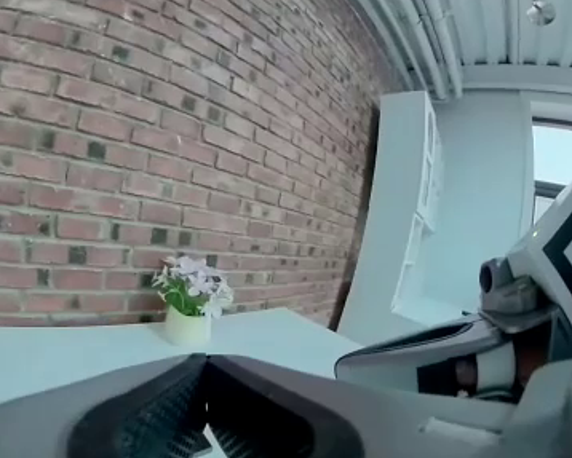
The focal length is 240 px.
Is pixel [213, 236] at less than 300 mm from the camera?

no

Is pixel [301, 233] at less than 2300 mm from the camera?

yes

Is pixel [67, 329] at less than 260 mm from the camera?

no

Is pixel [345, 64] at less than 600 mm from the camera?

no

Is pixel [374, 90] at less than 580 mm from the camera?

no

